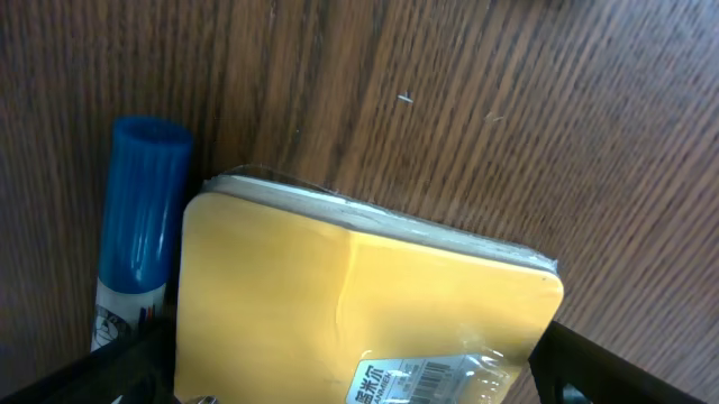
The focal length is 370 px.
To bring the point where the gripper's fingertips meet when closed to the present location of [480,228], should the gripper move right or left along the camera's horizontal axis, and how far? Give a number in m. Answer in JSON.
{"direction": "right", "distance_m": 0.030}

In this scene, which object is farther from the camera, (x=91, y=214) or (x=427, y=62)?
(x=91, y=214)

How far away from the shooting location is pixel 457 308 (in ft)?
0.261

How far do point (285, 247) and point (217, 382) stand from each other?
41 mm

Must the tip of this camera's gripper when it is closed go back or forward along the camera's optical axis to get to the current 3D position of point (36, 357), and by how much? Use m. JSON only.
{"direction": "forward", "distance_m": 0.025}

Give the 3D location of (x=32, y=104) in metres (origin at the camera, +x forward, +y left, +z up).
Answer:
(0.084, 0.075, 0.022)

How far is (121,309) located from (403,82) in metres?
0.082

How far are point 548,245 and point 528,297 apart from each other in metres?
0.016

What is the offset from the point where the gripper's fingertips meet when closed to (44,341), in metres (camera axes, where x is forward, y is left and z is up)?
(0.022, 0.101, -0.011)

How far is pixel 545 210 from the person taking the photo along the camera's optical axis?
0.272 feet

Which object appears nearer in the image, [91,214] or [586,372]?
[586,372]

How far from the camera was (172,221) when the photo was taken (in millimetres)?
79

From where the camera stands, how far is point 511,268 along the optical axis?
7.7 cm

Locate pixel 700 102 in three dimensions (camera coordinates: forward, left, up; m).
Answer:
(0.071, -0.068, 0.019)

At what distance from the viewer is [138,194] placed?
0.075 meters

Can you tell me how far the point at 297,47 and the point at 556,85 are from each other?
0.173 ft

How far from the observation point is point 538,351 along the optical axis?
9.0 centimetres

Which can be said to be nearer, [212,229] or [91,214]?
[212,229]

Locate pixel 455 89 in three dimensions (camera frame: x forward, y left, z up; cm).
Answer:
(7.4, -2.0, 2.3)

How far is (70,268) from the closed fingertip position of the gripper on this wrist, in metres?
0.083

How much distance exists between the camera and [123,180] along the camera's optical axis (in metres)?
0.074

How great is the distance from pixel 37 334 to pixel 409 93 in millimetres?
136

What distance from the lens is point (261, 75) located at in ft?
0.251

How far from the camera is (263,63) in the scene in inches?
2.98
